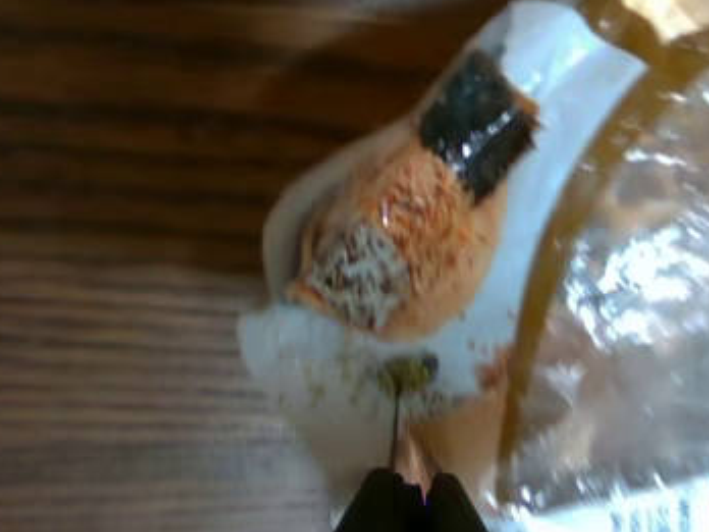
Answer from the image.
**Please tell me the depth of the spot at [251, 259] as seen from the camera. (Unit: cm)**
10.9 centimetres

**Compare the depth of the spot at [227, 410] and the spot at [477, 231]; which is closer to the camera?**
the spot at [477, 231]

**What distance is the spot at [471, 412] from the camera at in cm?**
9.7 centimetres

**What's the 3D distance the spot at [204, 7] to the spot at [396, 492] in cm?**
7.0 centimetres

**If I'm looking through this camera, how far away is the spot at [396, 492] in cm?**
8.5 centimetres

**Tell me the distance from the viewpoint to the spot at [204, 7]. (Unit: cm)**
9.3 centimetres

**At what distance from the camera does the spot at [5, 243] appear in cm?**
10.4 centimetres

